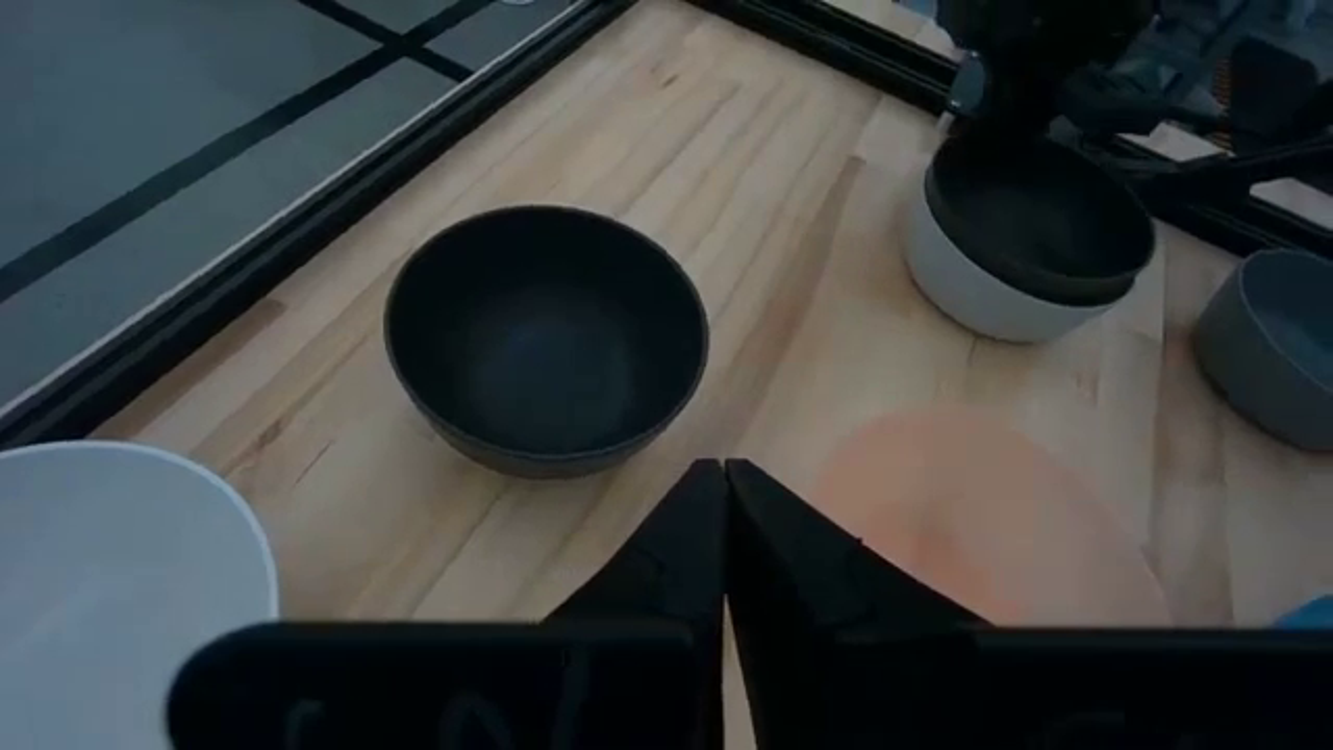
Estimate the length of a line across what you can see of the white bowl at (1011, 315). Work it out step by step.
True size ≈ 12.4 cm
Edges: (909, 230), (1064, 331)
Apparent size = √((1064 − 909)² + (331 − 230)²) = 185 px
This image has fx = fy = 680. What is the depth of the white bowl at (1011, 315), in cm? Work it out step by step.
Depth = focal length × true size / apparent size = 680 × 12.4 / 185 = 45.6 cm
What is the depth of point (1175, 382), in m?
0.50
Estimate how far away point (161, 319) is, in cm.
33.9
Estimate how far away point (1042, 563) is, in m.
0.36
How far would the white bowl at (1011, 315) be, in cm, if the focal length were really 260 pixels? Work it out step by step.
Depth = focal length × true size / apparent size = 260 × 12.4 / 185 = 17.4 cm
